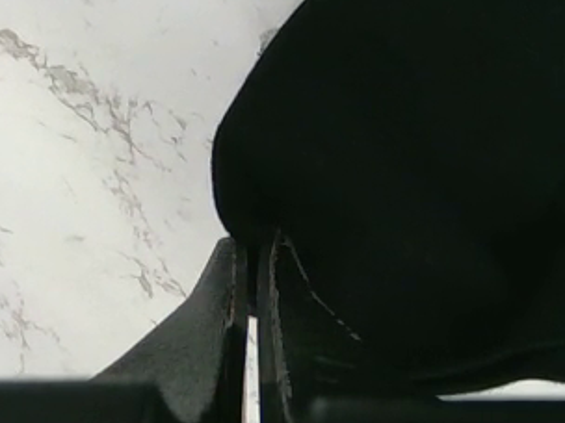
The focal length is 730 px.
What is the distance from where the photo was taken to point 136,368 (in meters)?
0.083

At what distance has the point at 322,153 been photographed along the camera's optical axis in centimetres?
17.4

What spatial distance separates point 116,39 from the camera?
0.282 m

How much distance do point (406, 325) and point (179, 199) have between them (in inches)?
5.25

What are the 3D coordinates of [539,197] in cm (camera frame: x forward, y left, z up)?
(19.8, -6.9, 0.4)

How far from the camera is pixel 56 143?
0.318 m

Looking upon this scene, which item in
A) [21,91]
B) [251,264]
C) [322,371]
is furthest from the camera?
[21,91]

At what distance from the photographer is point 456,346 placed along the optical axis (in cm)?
19.8

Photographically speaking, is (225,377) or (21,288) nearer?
(225,377)

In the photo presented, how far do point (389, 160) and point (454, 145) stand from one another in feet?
0.062

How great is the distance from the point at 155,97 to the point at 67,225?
0.286ft

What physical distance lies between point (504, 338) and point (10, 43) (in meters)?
0.233

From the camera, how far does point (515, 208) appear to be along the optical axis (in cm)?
19.9

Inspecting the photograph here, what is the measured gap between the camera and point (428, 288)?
193 millimetres

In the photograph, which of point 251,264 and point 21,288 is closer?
point 251,264

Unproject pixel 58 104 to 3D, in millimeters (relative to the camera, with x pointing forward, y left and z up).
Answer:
(309, 97, 46)

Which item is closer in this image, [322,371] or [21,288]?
[322,371]

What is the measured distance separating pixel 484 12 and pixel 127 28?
149 mm

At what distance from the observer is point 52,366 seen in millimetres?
381

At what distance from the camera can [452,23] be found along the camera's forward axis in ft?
0.588

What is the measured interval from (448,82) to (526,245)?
0.054 metres

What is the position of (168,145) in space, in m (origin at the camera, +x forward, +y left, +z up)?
(0.291, 0.046, 0.027)

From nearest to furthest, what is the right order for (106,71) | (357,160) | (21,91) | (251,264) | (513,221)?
(251,264)
(357,160)
(513,221)
(106,71)
(21,91)
